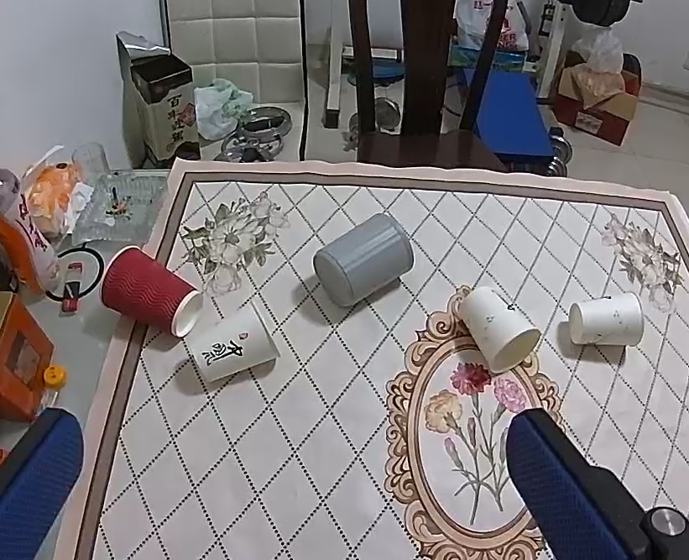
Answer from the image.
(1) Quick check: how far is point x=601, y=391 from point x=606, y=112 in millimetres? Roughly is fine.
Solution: They're about 1892 mm apart.
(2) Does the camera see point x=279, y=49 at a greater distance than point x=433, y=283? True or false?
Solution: True.
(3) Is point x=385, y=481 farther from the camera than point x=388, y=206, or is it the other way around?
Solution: The more distant is point x=388, y=206.
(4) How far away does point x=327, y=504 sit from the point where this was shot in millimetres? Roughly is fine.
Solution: About 485 mm.
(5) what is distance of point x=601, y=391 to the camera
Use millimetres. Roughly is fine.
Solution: Point x=601, y=391 sits about 569 mm away.
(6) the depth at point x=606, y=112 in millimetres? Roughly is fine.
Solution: Looks like 2010 mm.
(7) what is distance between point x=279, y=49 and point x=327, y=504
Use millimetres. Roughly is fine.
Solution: I get 1226 mm.
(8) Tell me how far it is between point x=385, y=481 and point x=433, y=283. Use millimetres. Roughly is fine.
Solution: Roughly 268 mm.
